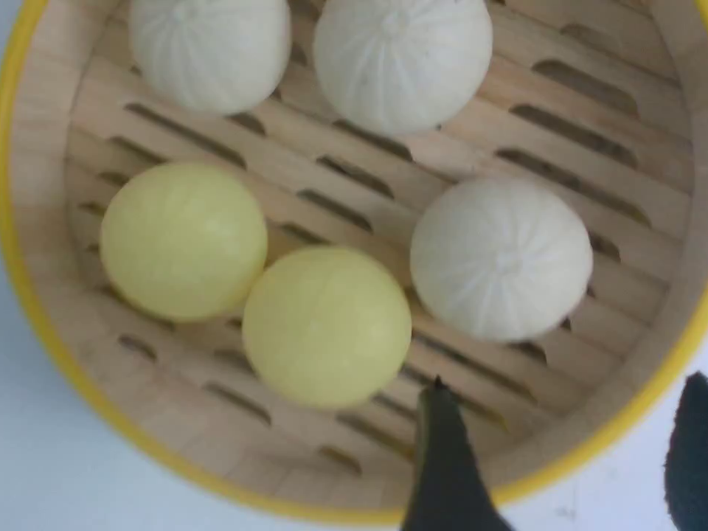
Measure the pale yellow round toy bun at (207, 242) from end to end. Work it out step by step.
Actual span ≈ 5.6 cm
Edge pixels: (99, 242), (266, 242)
Apparent span = 266 - 99 = 167 px
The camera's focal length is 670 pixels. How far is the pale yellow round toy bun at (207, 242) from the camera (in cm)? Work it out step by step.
Distance from the camera = focal length * actual span / apparent span = 670 * 5.6 / 167 = 22.5 cm
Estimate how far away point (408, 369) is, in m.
0.24
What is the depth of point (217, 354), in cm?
26.0
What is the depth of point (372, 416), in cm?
24.7
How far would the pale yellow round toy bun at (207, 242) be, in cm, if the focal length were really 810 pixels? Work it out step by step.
Distance from the camera = focal length * actual span / apparent span = 810 * 5.6 / 167 = 27.2 cm
